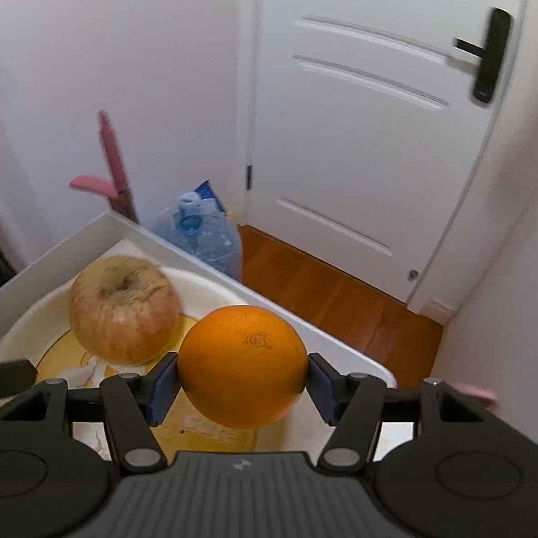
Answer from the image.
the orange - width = 4.9 centimetres
